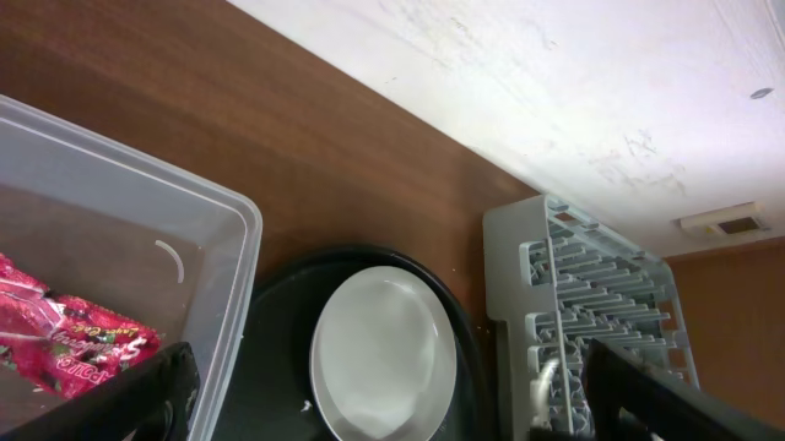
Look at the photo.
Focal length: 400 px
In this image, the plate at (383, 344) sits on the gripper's left.
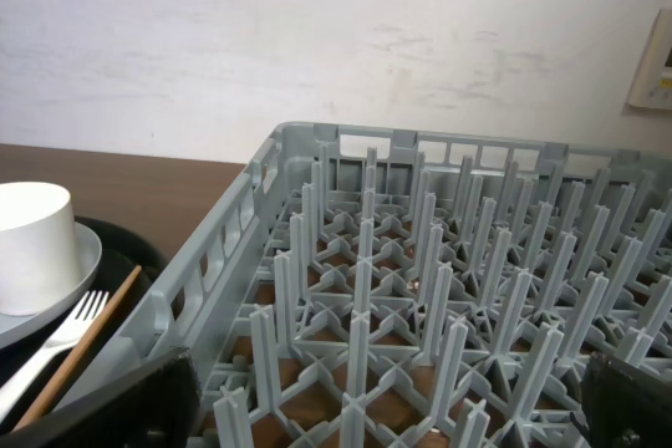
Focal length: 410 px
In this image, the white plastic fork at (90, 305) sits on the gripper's left.
